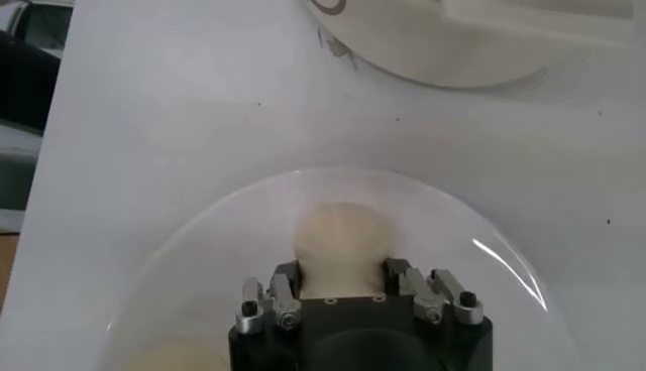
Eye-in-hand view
Find the distance between the plate @ (485, 266) and the surface at (273, 157). (Unit: cm) Roughly is fine. -> 18 centimeters
distance camera the plate @ (485, 266)
(Unit: cm) Roughly is fine. -> 24 centimeters
Give me the depth of the surface at (257, 197). (Unit: cm) Roughly is fine. -> 23 centimeters
